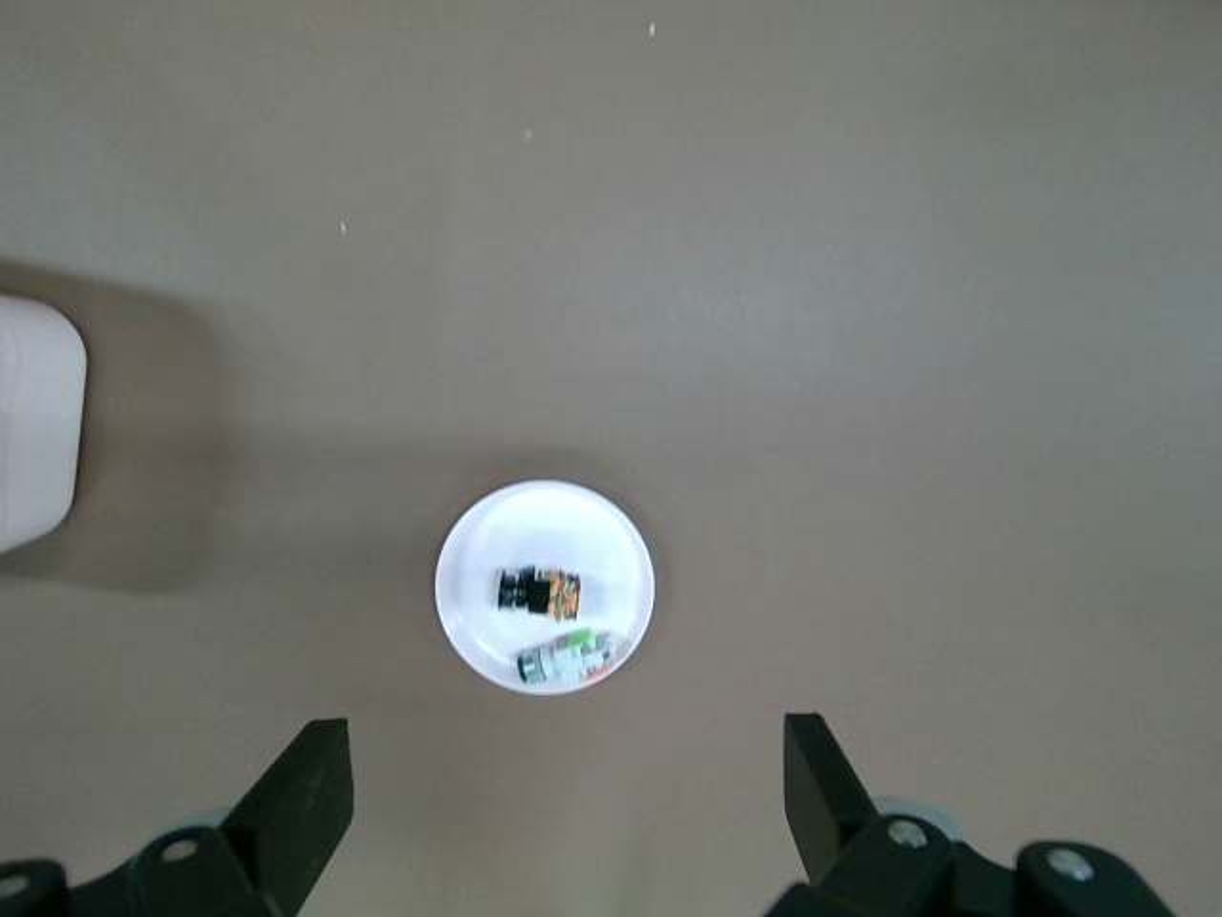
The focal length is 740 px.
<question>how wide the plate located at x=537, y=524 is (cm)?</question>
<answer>18.4 cm.</answer>
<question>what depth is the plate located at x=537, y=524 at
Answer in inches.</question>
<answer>24.8 in.</answer>
